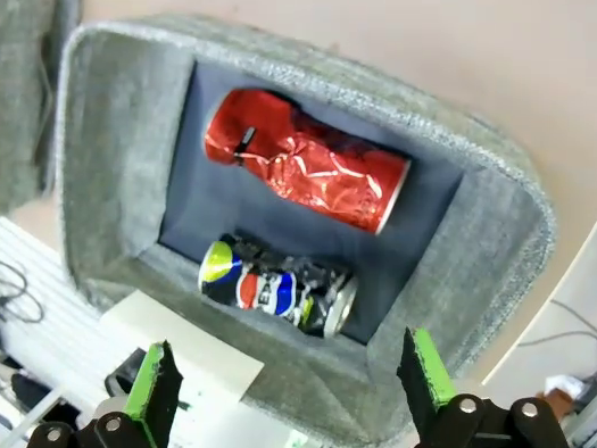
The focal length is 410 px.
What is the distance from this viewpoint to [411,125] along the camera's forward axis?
0.16 meters

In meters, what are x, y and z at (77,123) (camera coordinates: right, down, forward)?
(-0.144, -0.068, 0.242)

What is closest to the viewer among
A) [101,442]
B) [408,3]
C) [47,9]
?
[101,442]

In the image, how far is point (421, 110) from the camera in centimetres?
17.9

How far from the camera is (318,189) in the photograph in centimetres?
24.4

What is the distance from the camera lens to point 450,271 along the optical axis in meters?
0.27

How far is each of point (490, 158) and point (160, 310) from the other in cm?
26.9

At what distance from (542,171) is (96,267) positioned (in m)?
0.35

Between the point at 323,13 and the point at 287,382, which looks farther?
the point at 287,382

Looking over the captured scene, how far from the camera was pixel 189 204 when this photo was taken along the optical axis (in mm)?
330

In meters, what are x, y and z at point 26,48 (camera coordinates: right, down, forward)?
(-0.218, -0.148, 0.267)

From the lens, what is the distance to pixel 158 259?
1.150 ft

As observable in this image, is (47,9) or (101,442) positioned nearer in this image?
(101,442)

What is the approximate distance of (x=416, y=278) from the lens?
0.950ft

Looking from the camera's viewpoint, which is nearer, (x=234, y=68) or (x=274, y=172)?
(x=274, y=172)

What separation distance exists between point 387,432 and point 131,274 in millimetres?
246

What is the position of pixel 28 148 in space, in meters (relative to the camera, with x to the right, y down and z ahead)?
(-0.245, -0.073, 0.321)

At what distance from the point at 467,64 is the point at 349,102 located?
0.420 feet

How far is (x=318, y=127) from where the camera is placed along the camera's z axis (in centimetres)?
25.3

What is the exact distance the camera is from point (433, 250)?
27.6cm

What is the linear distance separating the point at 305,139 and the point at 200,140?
102 mm

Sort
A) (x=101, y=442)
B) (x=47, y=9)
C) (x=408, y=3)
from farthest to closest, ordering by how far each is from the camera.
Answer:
1. (x=47, y=9)
2. (x=408, y=3)
3. (x=101, y=442)

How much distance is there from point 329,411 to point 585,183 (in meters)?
0.25
